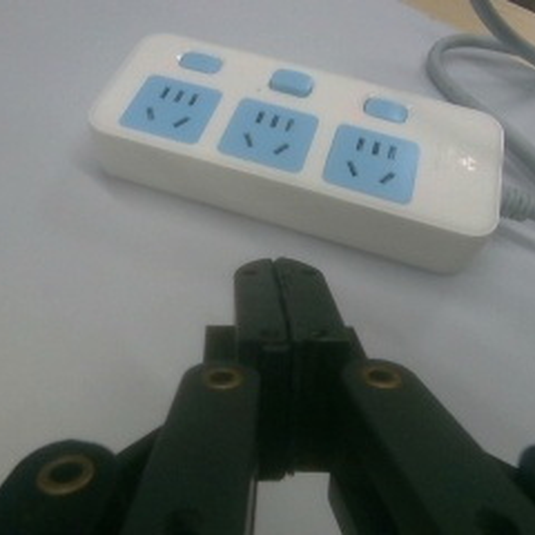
<question>How long do you think the power strip is?</question>
<answer>around 6.5 inches</answer>
<question>Tell me the distance from the viewpoint to the power strip.</question>
<answer>around 7.5 inches</answer>
